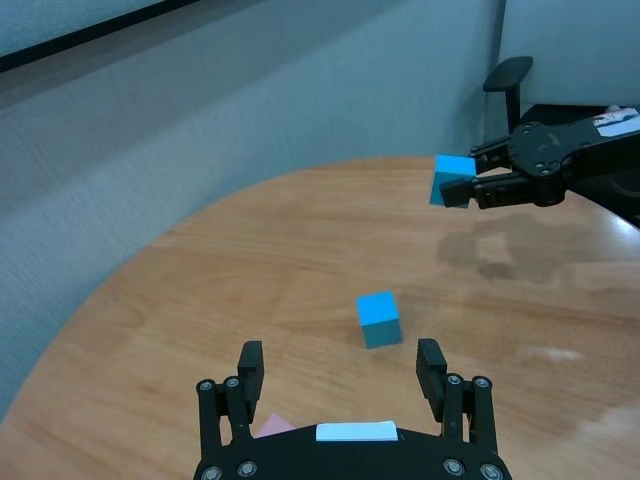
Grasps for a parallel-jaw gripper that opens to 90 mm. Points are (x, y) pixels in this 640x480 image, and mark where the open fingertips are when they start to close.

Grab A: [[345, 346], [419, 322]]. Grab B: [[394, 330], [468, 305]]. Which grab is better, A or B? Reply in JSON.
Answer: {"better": "A", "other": "finger_hits_object"}

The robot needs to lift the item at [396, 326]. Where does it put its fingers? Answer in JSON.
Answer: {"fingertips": [[350, 332], [412, 319]]}

